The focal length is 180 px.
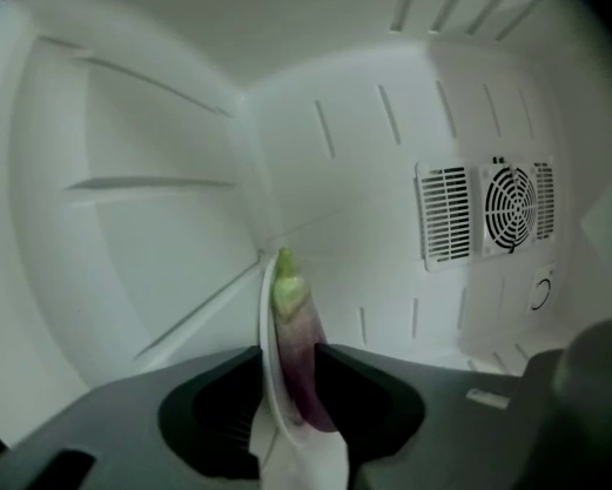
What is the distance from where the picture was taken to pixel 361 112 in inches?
5.83

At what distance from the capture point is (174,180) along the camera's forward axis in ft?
0.255

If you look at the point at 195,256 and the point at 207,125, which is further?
the point at 207,125

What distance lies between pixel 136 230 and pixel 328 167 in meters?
0.158

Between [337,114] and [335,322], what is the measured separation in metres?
0.224

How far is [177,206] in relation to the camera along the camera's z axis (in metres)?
0.079

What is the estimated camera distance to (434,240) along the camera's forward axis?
166mm

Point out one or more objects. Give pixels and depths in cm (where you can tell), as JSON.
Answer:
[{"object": "fan grille", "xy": [510, 203]}, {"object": "purple eggplant", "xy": [301, 344]}, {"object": "white fridge", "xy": [141, 199], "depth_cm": 5.9}, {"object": "thin white dish", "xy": [270, 357]}]

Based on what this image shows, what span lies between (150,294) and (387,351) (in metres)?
0.256

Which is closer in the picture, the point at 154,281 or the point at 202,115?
the point at 154,281

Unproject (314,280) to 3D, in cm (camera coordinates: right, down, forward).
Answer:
(1.0, 3.9, 19.5)

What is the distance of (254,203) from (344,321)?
16.7cm

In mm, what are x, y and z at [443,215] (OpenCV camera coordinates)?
(139, -32, 159)

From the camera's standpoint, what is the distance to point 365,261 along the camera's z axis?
0.599ft

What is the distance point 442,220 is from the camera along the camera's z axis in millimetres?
161

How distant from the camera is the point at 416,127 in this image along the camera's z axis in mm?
144

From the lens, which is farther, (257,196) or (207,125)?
(257,196)

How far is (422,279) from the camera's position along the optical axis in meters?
0.177
